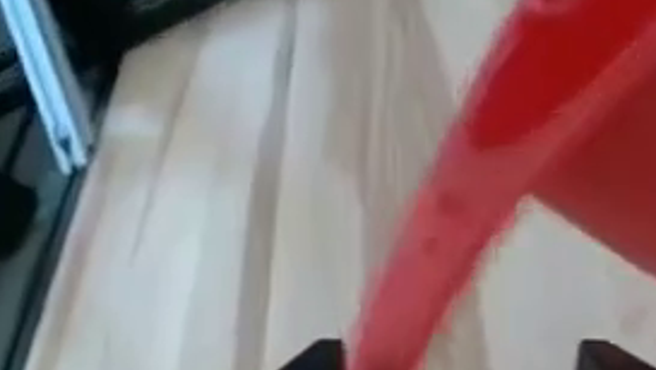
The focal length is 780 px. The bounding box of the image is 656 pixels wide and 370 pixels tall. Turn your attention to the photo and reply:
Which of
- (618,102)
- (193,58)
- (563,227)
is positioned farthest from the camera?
(193,58)

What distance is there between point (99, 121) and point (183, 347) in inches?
8.96

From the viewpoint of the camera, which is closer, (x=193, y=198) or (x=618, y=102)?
(x=618, y=102)

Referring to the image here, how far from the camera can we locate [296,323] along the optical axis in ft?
0.998

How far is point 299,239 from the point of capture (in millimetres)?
335

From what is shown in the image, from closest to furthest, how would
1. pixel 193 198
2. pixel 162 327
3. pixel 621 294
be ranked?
pixel 621 294
pixel 162 327
pixel 193 198

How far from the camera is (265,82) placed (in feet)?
1.424

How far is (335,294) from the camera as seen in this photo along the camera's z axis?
0.993ft

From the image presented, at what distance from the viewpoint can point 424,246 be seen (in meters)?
0.108

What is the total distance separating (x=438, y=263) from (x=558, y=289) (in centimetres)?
16.3

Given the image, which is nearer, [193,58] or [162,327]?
[162,327]

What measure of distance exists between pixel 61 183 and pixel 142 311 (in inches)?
6.16

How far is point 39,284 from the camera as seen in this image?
425mm

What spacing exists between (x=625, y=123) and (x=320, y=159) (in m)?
0.279

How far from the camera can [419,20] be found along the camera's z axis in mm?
393

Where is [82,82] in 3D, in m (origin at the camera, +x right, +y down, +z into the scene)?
(-0.158, -0.065, 0.524)

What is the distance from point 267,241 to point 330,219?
32 millimetres

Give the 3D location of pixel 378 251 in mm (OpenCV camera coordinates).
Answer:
(20, 26, 305)

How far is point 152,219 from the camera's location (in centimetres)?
40.5

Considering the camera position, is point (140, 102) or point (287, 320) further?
point (140, 102)

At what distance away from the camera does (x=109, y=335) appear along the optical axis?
362mm

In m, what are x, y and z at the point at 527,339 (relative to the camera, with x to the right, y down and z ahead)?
(0.065, 0.050, 0.244)
